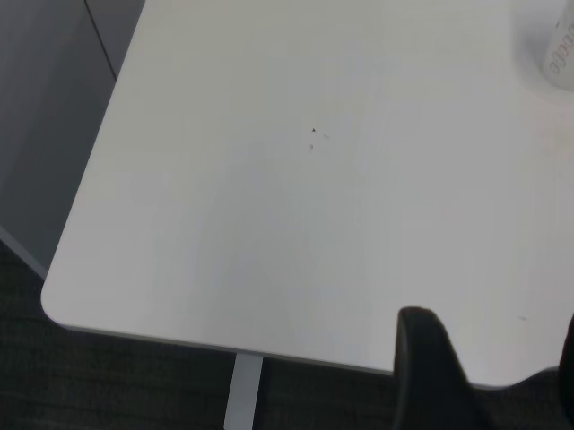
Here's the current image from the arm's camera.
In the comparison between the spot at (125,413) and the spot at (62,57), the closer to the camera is the spot at (62,57).
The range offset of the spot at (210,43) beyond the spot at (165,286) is 129 mm.
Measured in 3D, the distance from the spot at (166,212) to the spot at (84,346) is 880 mm.
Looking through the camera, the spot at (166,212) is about 530 mm away.
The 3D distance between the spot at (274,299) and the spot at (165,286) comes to 100 mm.
